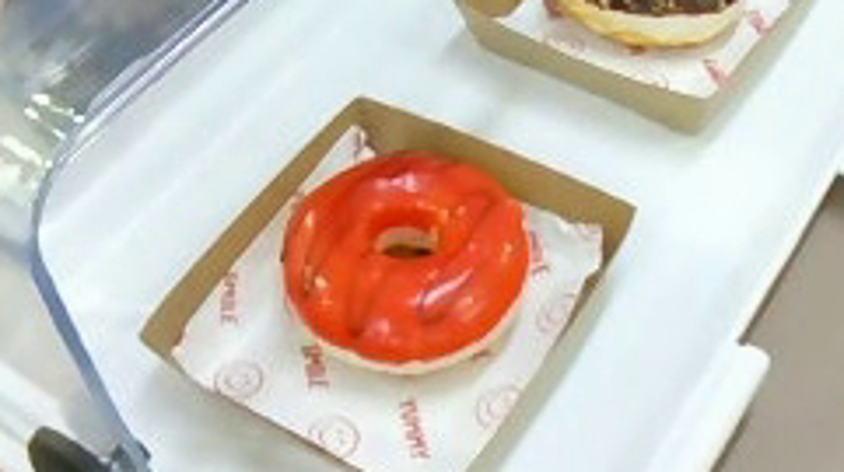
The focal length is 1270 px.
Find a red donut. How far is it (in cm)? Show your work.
Position in the image: (407, 253)
Edges: (285, 262), (527, 262)
Apparent span = 527 - 285 = 242 px
True span ≈ 8.8 cm
Distance from the camera = focal length * true span / apparent span = 1270 * 8.8 / 242 = 46.2 cm
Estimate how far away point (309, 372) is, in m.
0.463
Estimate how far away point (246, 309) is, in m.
0.480
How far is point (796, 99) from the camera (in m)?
0.552
